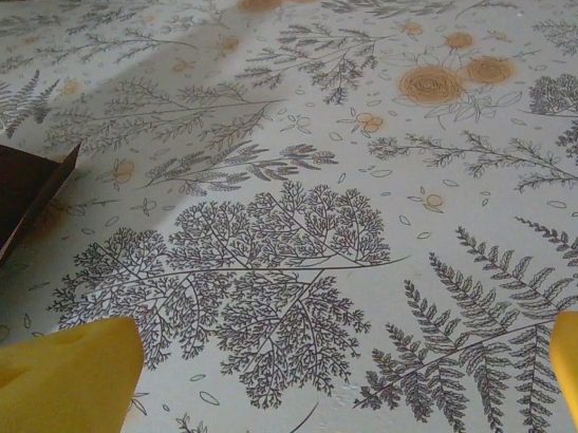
<question>In the direction the gripper is pointing, how far off is the plane at x=26, y=195 in centimeters? Round it.</question>
<answer>12 centimeters in the pointing direction.</answer>
<question>I need to line up with the plane at x=26, y=195. How far sideways in centimeters? Round it.</question>
<answer>Roughly 16 centimeters to the left for the plane at x=26, y=195.</answer>
